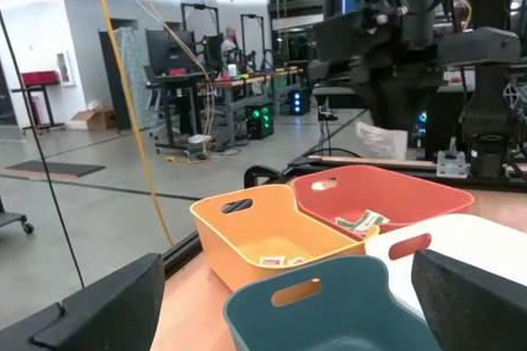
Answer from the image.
Operator: If we only count the gripper's forward direction, how far is the orange bin at (266,229) from the fingertips?
Robot: 40 cm
Operator: If we only count the gripper's forward direction, how far is the teal bin at (321,342) from the fingertips?
Robot: 18 cm
Operator: What vertical offset, in the gripper frame, lies between the teal bin at (321,342) and the gripper's approach axis?
Robot: Down: 18 cm
Operator: Please report the left/right offset of the teal bin at (321,342) from the gripper.
Robot: Right: 5 cm
